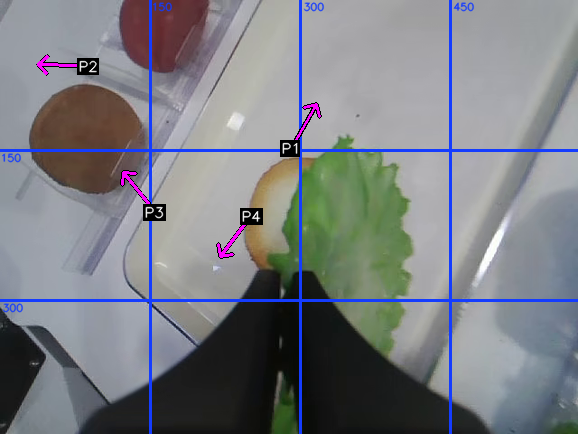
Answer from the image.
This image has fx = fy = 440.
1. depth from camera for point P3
41.4 centimetres
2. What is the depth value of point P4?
35.5 centimetres
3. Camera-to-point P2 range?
58.0 centimetres
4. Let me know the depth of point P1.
35.2 centimetres
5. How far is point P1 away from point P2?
43.0 centimetres
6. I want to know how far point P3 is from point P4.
13.6 centimetres
